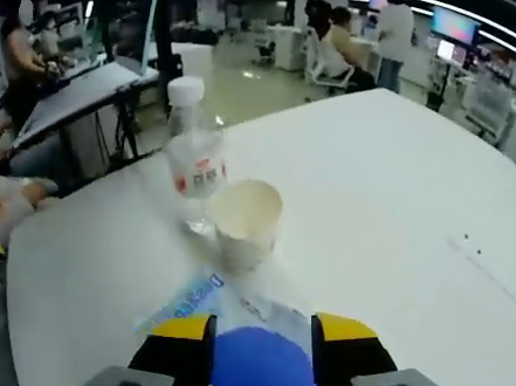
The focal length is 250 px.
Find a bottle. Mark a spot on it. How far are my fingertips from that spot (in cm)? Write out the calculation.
Where the fingertips would meet: at (278, 298), depth: about 12.8 cm
Bottle: at (194, 149), depth: about 21.5 cm
Forward = object depth - fingertip depth = 21.5 - 12.8 = 8.7 cm
Right of the fingertips: about -6.8 cm
Down from the fingertips: about -9.9 cm
Distance = sqrt(forward^2 + right^2 + down^2) = sqrt(8.7^2 + (-6.8)^2 + (-9.9)^2) = 14.8 cm
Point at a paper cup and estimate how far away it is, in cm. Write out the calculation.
Location: (243, 211)
Opposite edges: (217, 234), (280, 215)
Size in pixels = sqrt((280 - 217)^2 + (234 - 215)^2) = 66 px
Real size: about 5.5 cm
Distance = focal length * real size / size in pixels = 250 * 5.5 / 66 = 20.8 cm
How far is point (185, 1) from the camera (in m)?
3.524
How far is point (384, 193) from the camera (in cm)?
35.4
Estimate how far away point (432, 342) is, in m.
0.180
